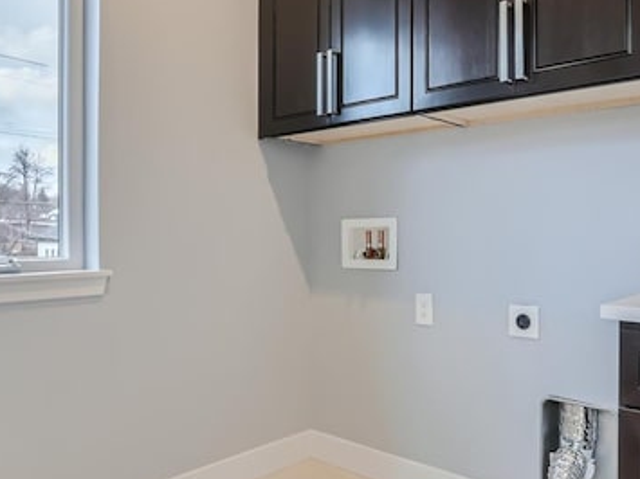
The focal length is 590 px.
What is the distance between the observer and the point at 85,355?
2072mm

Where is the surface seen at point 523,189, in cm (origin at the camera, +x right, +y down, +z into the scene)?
(70, -17, 193)

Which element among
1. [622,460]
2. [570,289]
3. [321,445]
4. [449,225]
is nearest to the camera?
[622,460]

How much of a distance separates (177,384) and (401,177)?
115 centimetres

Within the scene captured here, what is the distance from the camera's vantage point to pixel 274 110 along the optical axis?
239cm

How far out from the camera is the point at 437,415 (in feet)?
7.30

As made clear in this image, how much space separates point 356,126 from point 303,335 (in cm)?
103

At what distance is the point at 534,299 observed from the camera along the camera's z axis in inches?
75.7

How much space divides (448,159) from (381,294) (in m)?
0.63

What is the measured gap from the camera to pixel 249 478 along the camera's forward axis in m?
2.48

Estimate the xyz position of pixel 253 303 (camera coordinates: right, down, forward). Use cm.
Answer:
(-26, 26, 251)

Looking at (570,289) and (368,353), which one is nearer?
(570,289)

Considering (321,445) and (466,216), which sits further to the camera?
(321,445)

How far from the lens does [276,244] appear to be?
2584mm

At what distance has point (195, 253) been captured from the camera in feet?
7.63

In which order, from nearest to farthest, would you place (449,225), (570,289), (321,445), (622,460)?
1. (622,460)
2. (570,289)
3. (449,225)
4. (321,445)

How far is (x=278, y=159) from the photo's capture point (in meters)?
2.58

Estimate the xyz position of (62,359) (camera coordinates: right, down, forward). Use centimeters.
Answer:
(-81, 38, 202)

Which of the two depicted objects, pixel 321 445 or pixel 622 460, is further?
pixel 321 445

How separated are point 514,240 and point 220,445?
1.40 meters

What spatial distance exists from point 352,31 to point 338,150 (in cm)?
61

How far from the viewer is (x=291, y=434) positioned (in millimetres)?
2647

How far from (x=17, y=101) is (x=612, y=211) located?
1.92 metres
